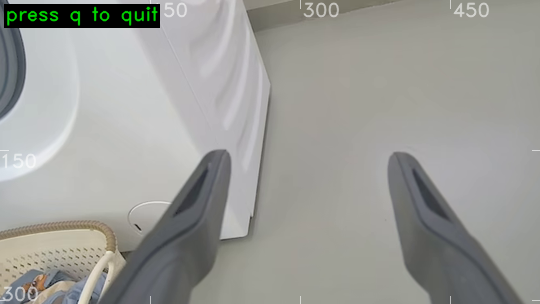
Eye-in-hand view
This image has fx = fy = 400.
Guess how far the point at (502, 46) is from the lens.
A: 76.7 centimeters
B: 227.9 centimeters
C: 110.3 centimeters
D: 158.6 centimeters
A
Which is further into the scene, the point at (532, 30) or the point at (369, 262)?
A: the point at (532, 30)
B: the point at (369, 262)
A
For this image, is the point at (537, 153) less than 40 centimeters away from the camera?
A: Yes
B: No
B
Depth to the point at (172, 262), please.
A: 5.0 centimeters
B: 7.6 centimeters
B
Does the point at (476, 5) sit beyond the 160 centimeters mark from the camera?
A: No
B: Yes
A
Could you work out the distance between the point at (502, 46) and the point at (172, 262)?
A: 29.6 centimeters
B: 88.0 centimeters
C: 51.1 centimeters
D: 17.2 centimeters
B
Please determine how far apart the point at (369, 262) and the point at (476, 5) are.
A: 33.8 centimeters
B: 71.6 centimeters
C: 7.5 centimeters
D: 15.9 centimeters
B
